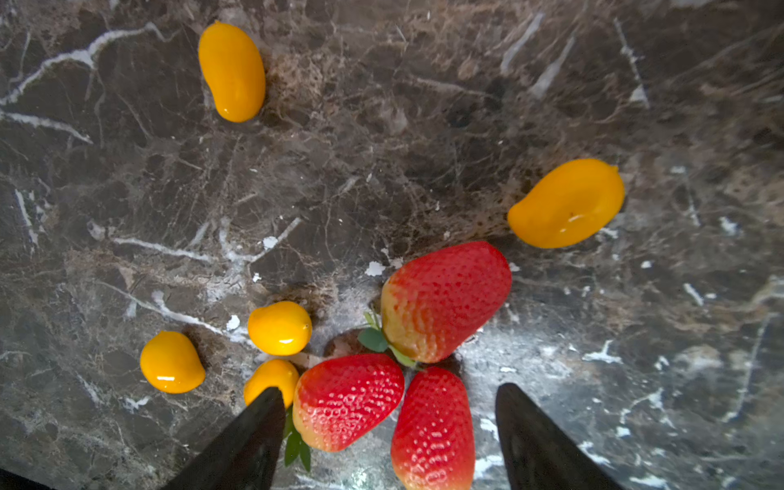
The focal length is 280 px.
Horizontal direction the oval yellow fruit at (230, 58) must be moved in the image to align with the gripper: right.
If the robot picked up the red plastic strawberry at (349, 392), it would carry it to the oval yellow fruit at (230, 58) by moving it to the left in the frame.
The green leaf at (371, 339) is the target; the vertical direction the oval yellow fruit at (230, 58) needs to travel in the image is down.
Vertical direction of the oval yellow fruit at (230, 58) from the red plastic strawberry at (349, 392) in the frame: up
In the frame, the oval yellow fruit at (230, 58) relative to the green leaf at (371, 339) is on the left.
